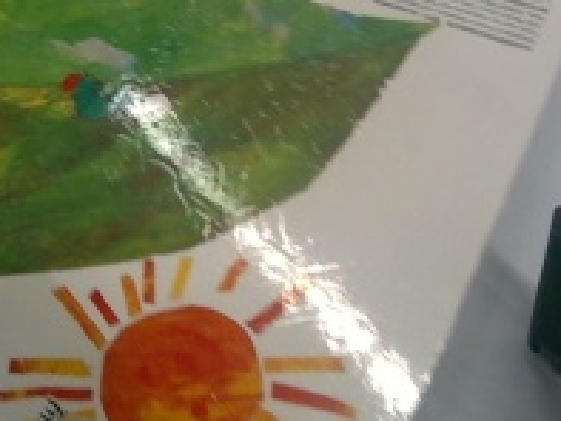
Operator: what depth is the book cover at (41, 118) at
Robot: 10.5 centimeters
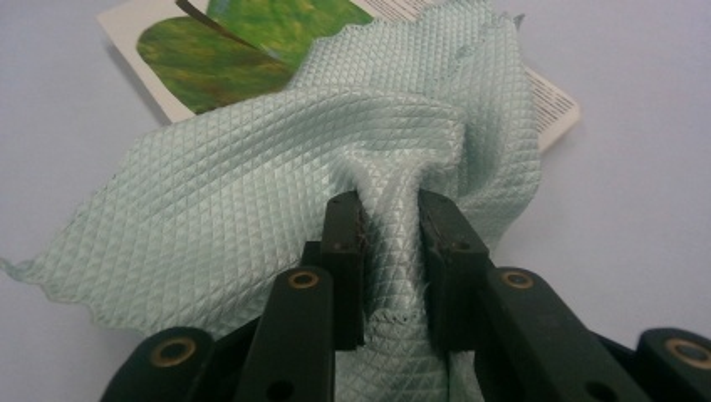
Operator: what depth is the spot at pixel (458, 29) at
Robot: 15.3 centimeters
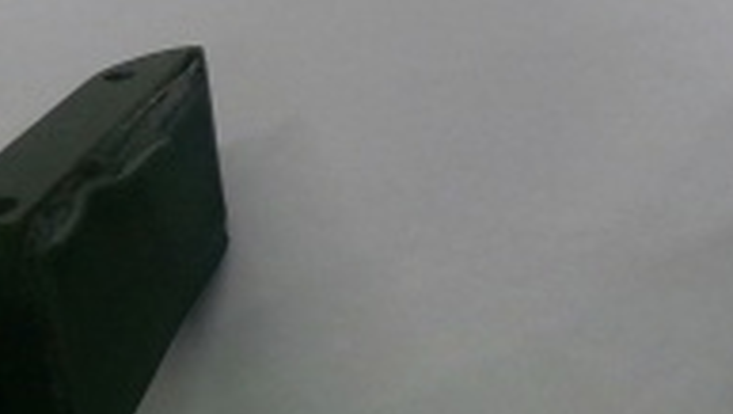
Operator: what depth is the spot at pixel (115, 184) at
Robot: 7.3 centimeters
